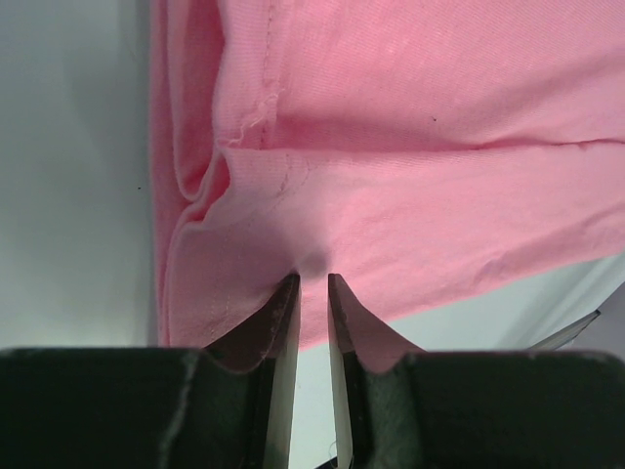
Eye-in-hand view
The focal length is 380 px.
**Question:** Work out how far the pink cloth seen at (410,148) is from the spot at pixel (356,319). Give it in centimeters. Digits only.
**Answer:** 6.5

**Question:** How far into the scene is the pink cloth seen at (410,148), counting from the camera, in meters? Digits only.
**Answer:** 0.130

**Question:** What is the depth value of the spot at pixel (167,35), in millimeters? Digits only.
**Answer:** 75

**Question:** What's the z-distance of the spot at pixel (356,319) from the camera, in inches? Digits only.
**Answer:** 3.8

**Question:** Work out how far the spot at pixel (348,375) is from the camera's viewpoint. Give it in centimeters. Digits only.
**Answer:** 5.8

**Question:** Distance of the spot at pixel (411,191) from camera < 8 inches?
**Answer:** Yes

